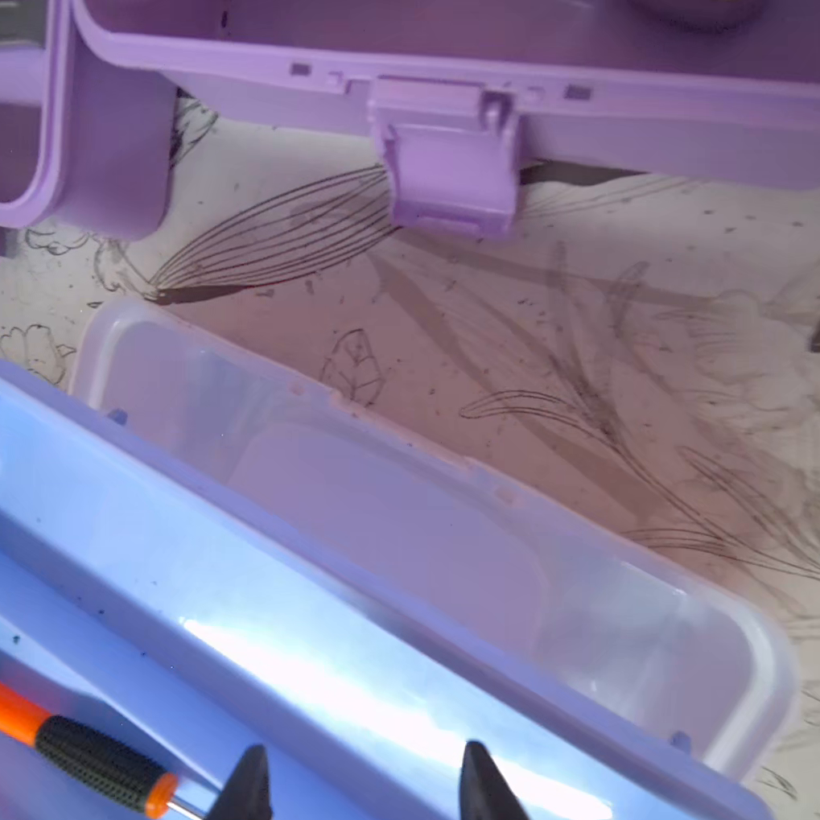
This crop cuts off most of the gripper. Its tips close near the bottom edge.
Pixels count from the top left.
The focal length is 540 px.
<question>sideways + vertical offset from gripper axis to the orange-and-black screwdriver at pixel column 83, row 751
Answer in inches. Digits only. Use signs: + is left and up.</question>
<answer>[3.5, -2.5]</answer>
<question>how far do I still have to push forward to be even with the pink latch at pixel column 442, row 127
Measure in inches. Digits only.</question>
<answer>5.1</answer>
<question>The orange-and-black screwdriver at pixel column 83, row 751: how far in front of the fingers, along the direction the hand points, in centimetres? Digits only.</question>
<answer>5.3</answer>
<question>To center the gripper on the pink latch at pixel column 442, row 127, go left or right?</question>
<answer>right</answer>
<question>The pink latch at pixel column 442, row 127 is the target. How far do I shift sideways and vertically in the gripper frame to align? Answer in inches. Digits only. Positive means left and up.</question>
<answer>[-0.9, 4.0]</answer>
